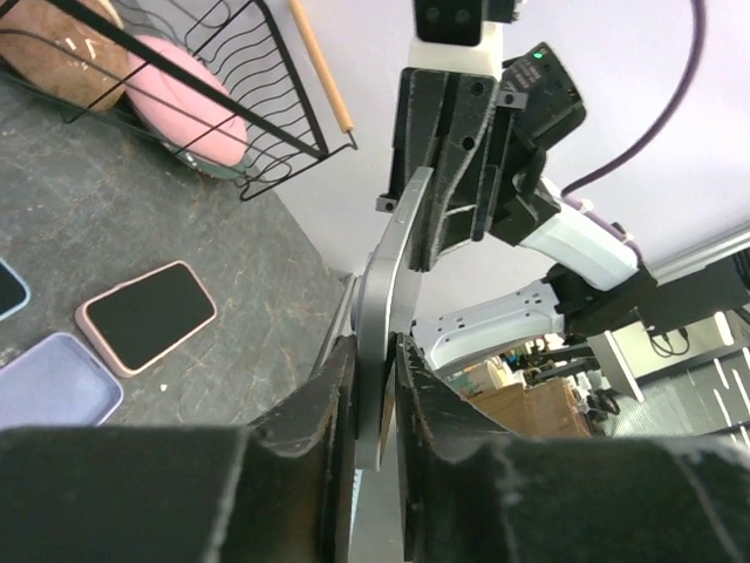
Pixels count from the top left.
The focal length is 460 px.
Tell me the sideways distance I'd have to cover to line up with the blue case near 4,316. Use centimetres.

From here, 27.0 centimetres to the left.

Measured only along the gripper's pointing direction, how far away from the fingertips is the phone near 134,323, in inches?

About 6.3 inches, forward only.

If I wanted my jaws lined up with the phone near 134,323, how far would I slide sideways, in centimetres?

That's 22.6 centimetres to the left.

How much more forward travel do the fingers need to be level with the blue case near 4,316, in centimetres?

11.0 centimetres more.

